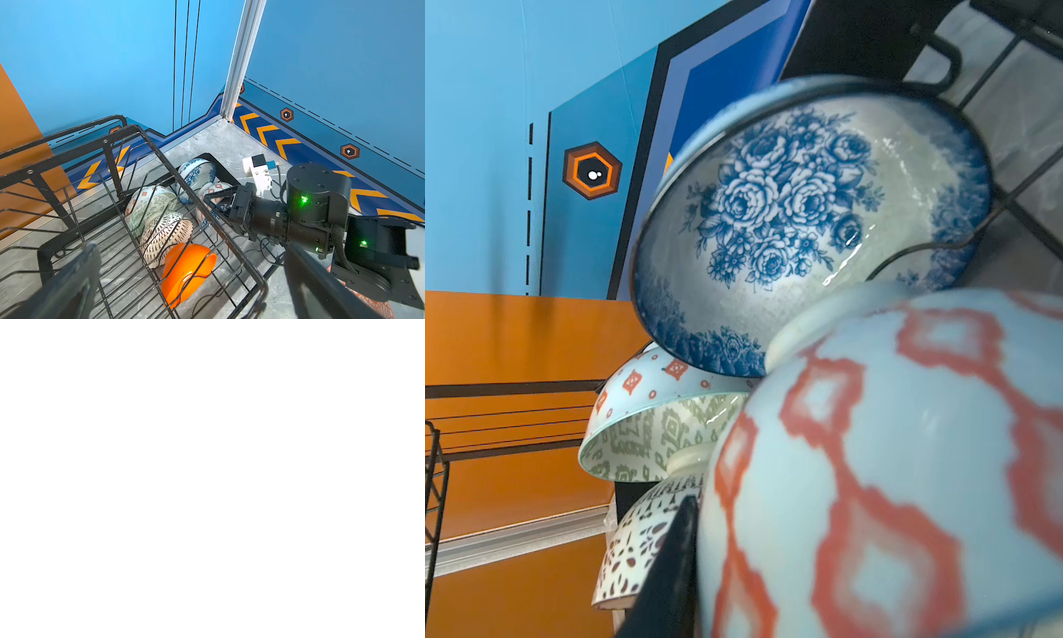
Question: State whether the dark-lattice bowl at (x=166, y=234) appears left or right of the gripper.
Answer: left

Question: Compute the distance along the gripper's forward axis from the finger tips to the pale-green patterned bowl at (x=153, y=206).
Answer: 8.6 inches

Question: Determine the axial distance between the fingertips and the dark-lattice bowl at (x=166, y=234).
Answer: 7.1 inches

Question: how much to nudge the hand left or right for the pale-green patterned bowl at (x=153, y=206)
Answer: left: 3.0 inches

